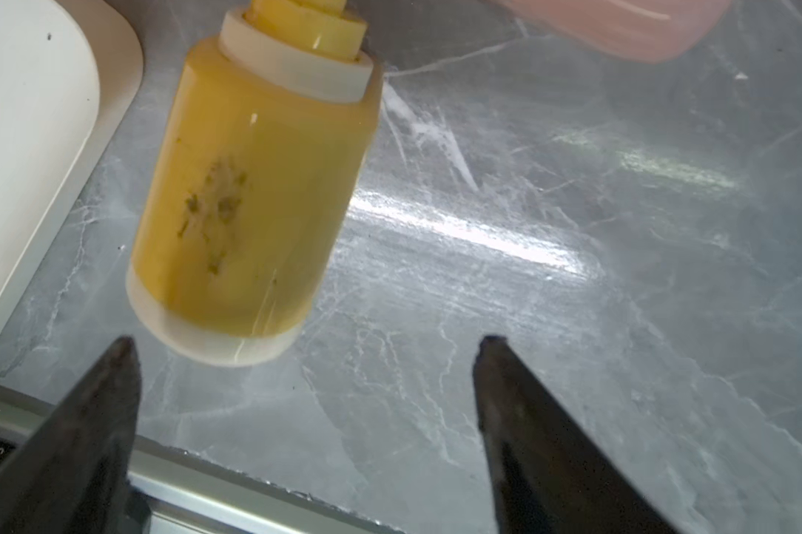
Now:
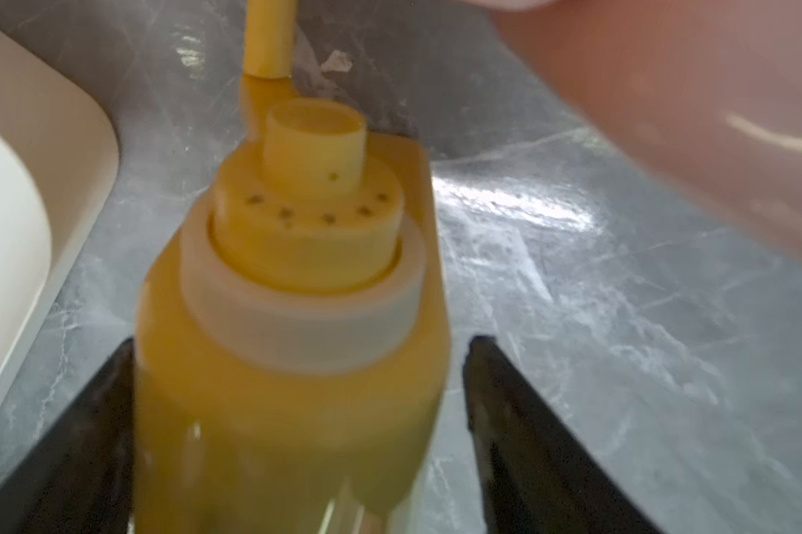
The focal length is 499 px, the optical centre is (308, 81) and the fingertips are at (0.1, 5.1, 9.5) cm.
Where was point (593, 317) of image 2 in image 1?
[508, 201]
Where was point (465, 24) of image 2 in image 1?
out of view
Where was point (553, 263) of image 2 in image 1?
[477, 156]
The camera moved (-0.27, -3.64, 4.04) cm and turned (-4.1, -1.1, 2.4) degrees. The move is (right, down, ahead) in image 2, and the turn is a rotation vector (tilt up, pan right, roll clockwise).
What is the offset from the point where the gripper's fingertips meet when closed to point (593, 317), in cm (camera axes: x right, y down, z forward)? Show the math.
In image 1: (508, 201)
Lens distortion: small
Corrected for the turn = (508, 201) rotated by (4.1, 1.1, -2.4) degrees = (520, 156)
Parallax in y = 156 - 317 = -161 px
Pixels from centre = 156 - 81 = 75 px
Depth = (focal length * move down - pixels from centre * move ahead) / parallax = (499 * (-3.64) - 75 * 4.04) / (-161) = (-1816.36 - 303) / (-161) = -2119.36 / (-161) = 13.2 cm
Right of the camera ≈ 7.6 cm
Down from the camera ≈ 5.9 cm
From the fingertips = (right, down, depth) - fingertips = (7.6, 5.9, 13.2) - (0.1, 5.1, 9.5) = (7.5, 0.8, 3.7) cm
Between the fingers? no
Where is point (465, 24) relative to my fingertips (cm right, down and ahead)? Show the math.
In image 1: out of view, so can't triangulate
Depth by eye ≈ 12.3 cm
Right of the camera = (x - centre x) * depth / focal length = (465 - 308) * 12.3 / 499 = 3.9 cm
Down from the camera = (y - centre y) * depth / focal length = (24 - 81) * 12.3 / 499 = -1.4 cm
From the fingertips = (right, down, depth) - fingertips = (3.9, -1.4, 12.3) - (0.1, 5.1, 9.5) = (3.8, -6.5, 2.8) cm
Between the fingers? no
